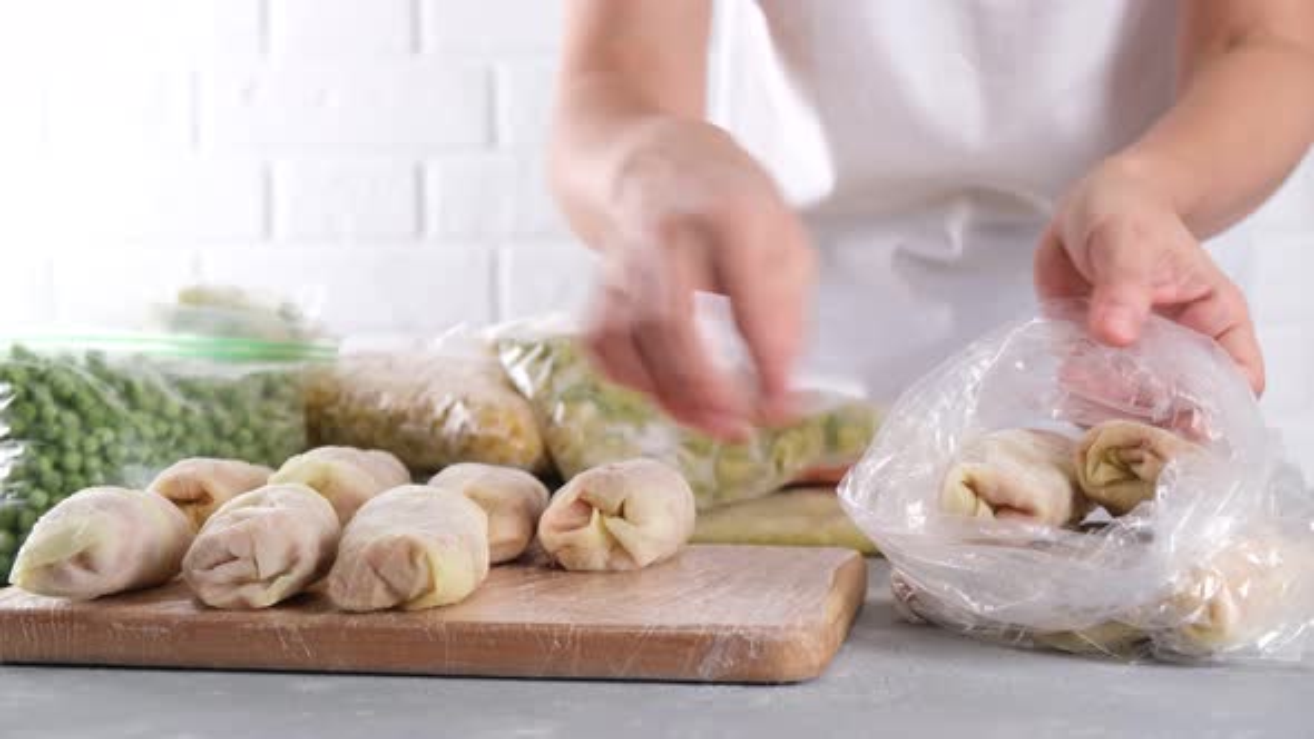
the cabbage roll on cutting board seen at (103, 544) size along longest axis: 0.09 m
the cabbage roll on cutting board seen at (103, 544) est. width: 0.05 m
